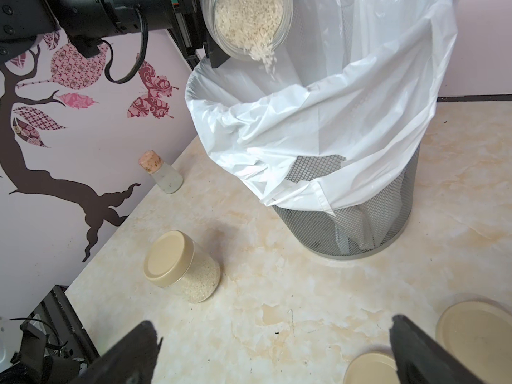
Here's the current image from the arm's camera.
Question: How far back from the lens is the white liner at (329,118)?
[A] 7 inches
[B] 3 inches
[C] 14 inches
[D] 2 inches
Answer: [A] 7 inches

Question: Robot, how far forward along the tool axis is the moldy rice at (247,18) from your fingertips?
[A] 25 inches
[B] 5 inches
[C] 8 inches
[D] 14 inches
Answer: [C] 8 inches

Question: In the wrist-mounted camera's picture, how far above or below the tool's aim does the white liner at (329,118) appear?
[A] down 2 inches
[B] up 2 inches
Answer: [B] up 2 inches

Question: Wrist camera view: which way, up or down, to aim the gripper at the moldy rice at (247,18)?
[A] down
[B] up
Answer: [B] up

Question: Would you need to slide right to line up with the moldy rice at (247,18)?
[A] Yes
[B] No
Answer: [B] No

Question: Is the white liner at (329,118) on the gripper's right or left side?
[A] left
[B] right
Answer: [B] right

